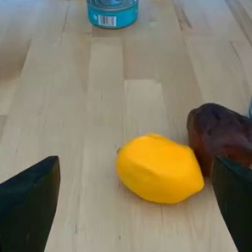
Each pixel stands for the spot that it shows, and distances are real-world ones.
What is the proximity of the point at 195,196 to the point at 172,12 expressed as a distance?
35.8cm

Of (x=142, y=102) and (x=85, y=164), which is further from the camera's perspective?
(x=142, y=102)

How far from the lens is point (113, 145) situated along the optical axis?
30.3 cm

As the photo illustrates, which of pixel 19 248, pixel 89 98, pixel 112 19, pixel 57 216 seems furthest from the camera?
pixel 112 19

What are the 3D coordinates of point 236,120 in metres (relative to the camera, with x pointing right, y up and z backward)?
(0.104, 0.005, -0.267)

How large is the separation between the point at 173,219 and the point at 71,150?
124mm

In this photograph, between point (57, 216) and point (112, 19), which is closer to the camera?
point (57, 216)

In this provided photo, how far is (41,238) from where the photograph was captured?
0.09m

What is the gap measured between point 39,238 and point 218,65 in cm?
37.8

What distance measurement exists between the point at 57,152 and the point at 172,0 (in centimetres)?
39.5

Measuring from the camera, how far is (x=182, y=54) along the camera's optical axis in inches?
16.49

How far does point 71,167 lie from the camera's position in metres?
0.28

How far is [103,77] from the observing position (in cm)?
37.5

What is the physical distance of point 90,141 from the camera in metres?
0.30

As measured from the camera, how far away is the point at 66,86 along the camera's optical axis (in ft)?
1.18

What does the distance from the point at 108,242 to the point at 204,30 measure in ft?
1.24

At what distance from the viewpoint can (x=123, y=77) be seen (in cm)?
37.7

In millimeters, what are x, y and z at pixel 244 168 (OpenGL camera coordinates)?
(40, -14, -95)

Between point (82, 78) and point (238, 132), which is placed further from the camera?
point (82, 78)

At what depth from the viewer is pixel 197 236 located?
0.25 m

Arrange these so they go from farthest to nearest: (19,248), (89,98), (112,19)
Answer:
(112,19) → (89,98) → (19,248)

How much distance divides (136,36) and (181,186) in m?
0.28

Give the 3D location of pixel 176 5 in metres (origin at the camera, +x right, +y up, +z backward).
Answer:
(0.093, 0.227, -0.517)
